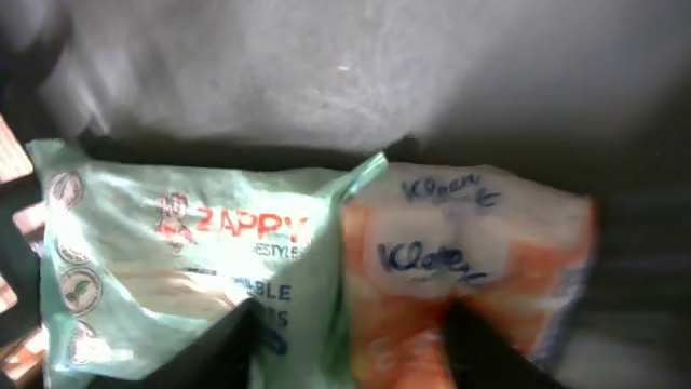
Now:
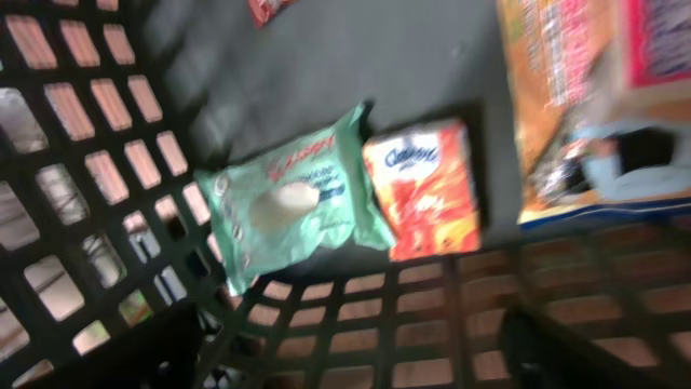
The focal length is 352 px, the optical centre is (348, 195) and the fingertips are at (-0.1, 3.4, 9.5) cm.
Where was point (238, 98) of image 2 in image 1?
[126, 36]
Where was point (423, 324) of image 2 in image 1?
out of view
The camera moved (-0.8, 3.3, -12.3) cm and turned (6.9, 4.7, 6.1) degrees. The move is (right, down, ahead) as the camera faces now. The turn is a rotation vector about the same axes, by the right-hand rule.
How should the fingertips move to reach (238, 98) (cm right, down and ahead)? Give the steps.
Same point in image 1: (126, 36)
Lens distortion: small
With the camera's turn undone = (126, 36) rotated by (-6.9, -4.7, -6.1) degrees = (80, 103)
Disparity in x = 80 − 238 = -158 px
Pixels from centre = 80 − 348 = -268 px
Depth = (focal length × move right − pixels from centre × move ahead) / disparity = (352 × (-0.8) − (-268) × (-12.3)) / (-158) = (-281.6 − 3296.4) / (-158) = -3578 / (-158) = 22.6 cm
Right of the camera = (x − centre x) × depth / focal length = (238 − 348) × 22.6 / 352 = -7.1 cm
Down from the camera = (y − centre y) × depth / focal length = (98 − 195) × 22.6 / 352 = -6.2 cm
From the fingertips = (right, down, depth) − fingertips = (-7.1, -6.2, 22.6) − (-0.1, 3.4, 9.5) = (-7.0, -9.6, 13.1) cm
Would closing now pinch that exact spot? no
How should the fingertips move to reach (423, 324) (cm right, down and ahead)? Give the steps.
Same point in image 1: out of view, so can't triangulate
Depth ≈ 18.1 cm
Right of the camera = (x − centre x) × depth / focal length = (423 − 348) × 18.1 / 352 = 3.9 cm
Down from the camera = (y − centre y) × depth / focal length = (324 − 195) × 18.1 / 352 = 6.6 cm
From the fingertips = (right, down, depth) − fingertips = (3.9, 6.6, 18.1) − (-0.1, 3.4, 9.5) = (4.0, 3.2, 8.6) cm
Would closing now pinch that exact spot? no
